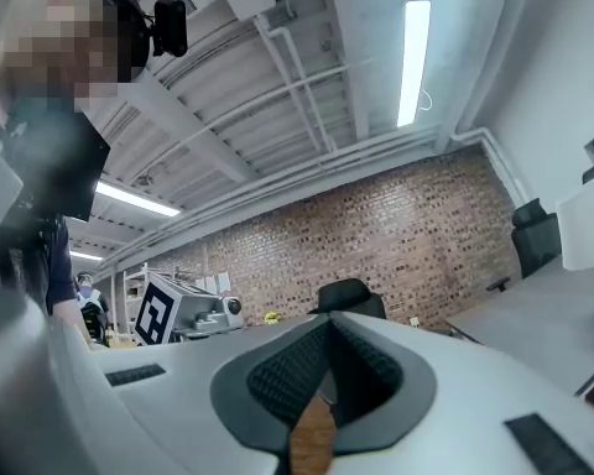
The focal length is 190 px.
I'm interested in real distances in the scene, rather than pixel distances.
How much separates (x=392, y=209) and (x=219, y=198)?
7.650 ft

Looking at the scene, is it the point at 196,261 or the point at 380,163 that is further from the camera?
the point at 196,261

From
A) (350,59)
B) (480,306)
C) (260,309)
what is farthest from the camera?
(260,309)

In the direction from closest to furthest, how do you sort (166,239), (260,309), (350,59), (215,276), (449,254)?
1. (350,59)
2. (449,254)
3. (260,309)
4. (215,276)
5. (166,239)

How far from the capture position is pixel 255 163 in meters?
2.557

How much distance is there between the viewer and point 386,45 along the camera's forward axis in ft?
3.495

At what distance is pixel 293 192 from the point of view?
2.658 meters

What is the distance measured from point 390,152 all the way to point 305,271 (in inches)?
76.06

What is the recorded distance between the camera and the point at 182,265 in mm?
3273

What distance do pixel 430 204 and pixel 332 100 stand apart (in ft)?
5.788

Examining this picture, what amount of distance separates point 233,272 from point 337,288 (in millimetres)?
2108

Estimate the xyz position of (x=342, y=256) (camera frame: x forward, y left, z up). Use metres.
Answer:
(2.306, -0.561, -0.249)

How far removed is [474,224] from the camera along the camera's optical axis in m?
1.726

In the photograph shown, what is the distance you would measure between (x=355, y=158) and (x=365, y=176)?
0.288 meters

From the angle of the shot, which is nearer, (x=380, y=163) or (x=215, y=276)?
(x=380, y=163)

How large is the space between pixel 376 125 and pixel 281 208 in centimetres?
180.0

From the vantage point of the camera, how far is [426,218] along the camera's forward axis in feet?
6.515

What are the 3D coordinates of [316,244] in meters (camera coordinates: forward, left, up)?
(2.456, -0.249, -0.092)

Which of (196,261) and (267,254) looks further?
(196,261)

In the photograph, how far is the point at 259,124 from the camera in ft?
6.237

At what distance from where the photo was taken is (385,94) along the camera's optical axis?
1.621m

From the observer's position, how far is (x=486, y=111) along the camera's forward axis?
1.348 m

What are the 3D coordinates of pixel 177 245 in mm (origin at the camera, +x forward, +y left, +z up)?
(3357, 2265, -188)
